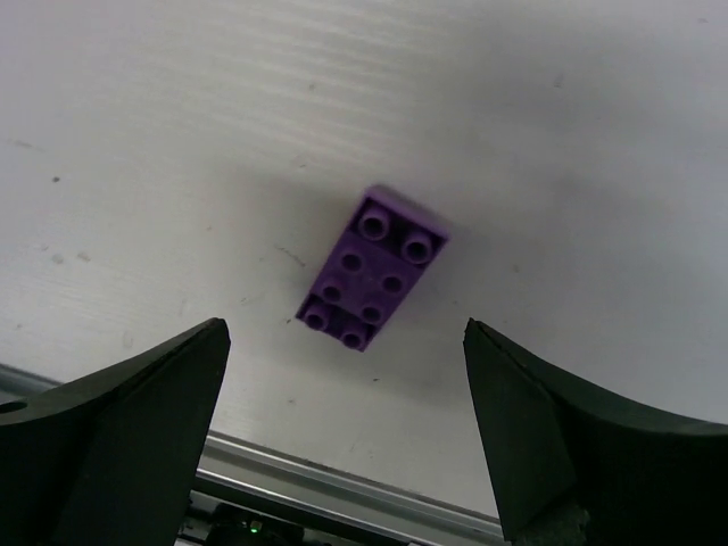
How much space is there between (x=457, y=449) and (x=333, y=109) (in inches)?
7.09

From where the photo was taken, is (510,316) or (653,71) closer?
(653,71)

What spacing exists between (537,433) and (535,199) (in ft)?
0.288

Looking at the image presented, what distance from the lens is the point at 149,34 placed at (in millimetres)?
141

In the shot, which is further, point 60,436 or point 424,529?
point 424,529

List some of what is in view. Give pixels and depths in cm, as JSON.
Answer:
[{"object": "table", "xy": [592, 137], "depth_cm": 13.6}, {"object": "purple brick", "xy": [373, 270], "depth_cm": 15.3}]

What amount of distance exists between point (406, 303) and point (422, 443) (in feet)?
0.307

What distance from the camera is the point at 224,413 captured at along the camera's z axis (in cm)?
25.3

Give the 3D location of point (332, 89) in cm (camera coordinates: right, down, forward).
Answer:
(-1.0, -6.1, 14.1)

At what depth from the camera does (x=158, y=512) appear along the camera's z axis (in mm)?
100

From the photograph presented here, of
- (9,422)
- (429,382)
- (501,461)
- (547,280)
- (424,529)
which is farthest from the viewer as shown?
(424,529)

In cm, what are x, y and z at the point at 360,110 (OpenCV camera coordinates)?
(-0.1, -5.5, 14.4)

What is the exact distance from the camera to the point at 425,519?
282mm

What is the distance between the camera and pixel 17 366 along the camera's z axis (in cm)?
26.5

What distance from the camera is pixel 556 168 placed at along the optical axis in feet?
0.469

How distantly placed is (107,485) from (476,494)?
224 mm

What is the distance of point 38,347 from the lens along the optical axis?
24.9 centimetres

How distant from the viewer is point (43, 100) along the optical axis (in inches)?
6.34
